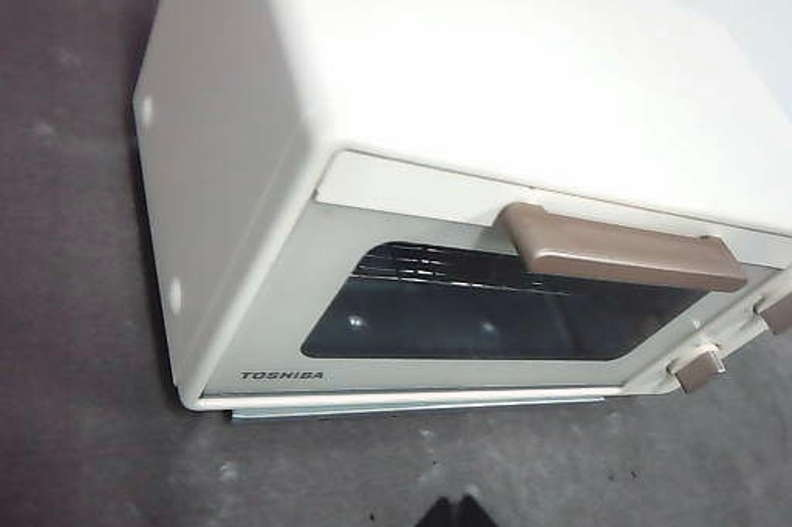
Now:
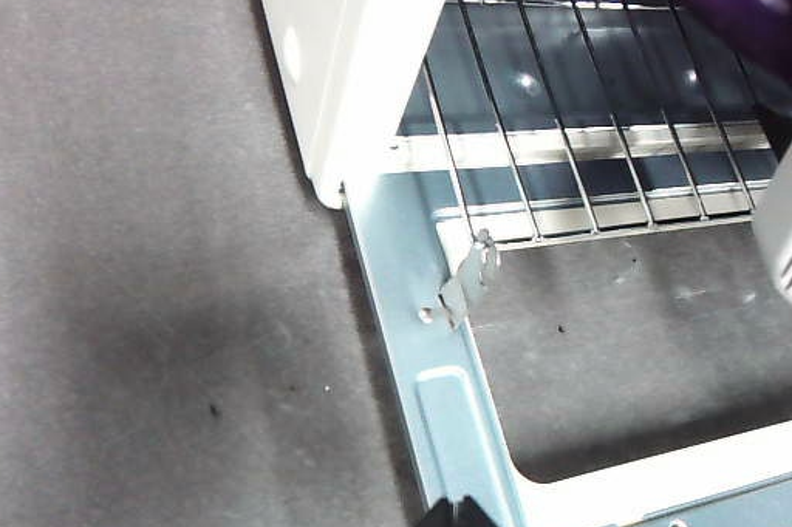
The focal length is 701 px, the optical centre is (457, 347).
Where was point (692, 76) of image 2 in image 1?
[489, 327]
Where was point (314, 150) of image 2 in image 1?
[183, 367]
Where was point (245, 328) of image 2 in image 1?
[100, 509]
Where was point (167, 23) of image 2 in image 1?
[67, 255]
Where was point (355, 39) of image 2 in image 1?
[228, 305]
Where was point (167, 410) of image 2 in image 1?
out of view
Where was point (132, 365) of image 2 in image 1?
out of view
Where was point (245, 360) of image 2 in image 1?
out of view
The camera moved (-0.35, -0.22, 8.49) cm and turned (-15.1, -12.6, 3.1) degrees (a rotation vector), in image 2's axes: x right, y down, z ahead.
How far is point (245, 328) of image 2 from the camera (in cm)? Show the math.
In image 1: (100, 509)
Lens distortion: small
With the camera's turn undone = (100, 509) rotated by (15.1, 12.6, -3.1) degrees = (288, 329)
Shift in x = 288 - 245 = 43 px
Pixels from centre = 288 - 457 = -169 px
Depth = (focal length · move right - pixels from centre · move ahead) / shift = (701 · (-0.35) - (-169) · 8.49) / 43 = (-245.35 - (-1434.81)) / 43 = 1189.46 / 43 = 27.7 cm
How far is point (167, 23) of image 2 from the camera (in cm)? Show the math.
In image 1: (67, 255)
Lens distortion: small
With the camera's turn undone = (67, 255) rotated by (15.1, 12.6, -3.1) degrees = (223, 91)
Shift in y = 91 - 23 = 68 px
Pixels from centre = 91 - 347 = -256 px
Depth = (focal length · move down - pixels from centre · move ahead) / shift = (701 · (-0.22) - (-256) · 8.49) / 68 = (-154.22 - (-2173.44)) / 68 = 2019.22 / 68 = 29.7 cm
